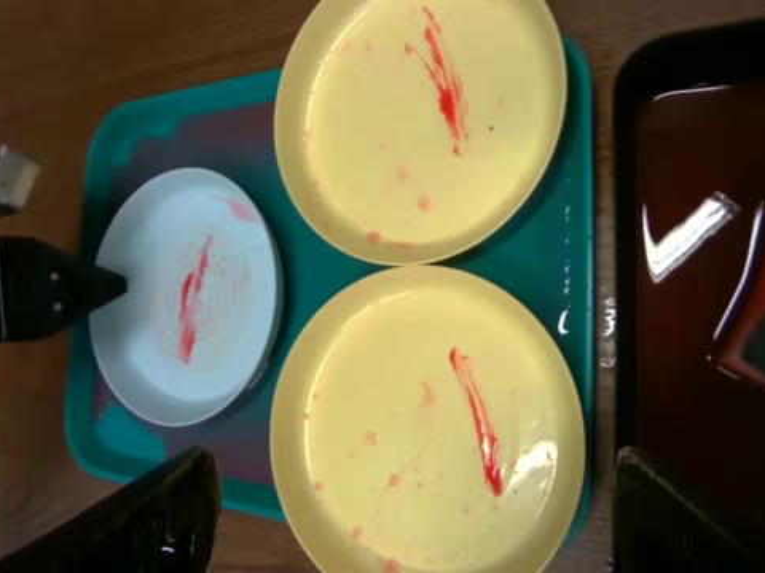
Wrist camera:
In the camera picture, the vertical way to aim at the tray seen at 200,126 is up.
Laterally, the tray seen at 200,126 lies away from the gripper tips by 0.173 m left.
With respect to the gripper tips, the lateral displacement of the white plate seen at 182,335 is 0.179 m left.
Ignoring sideways offset, the white plate seen at 182,335 is ahead of the fingertips along the tool axis by 0.270 m.
